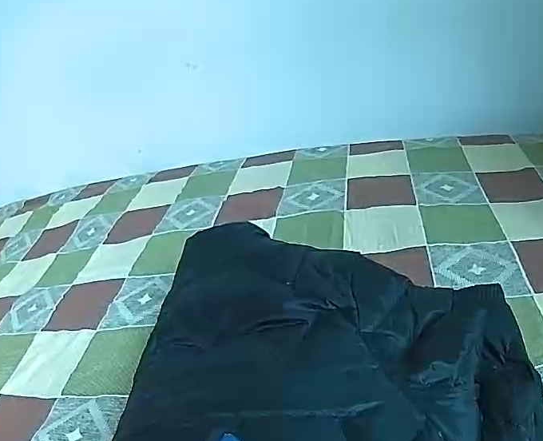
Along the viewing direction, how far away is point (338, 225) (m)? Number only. 0.647
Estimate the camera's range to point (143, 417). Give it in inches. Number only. 11.3
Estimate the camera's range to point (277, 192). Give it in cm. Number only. 78.4
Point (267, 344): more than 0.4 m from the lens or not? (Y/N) N
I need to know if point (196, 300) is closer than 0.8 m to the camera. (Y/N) Y
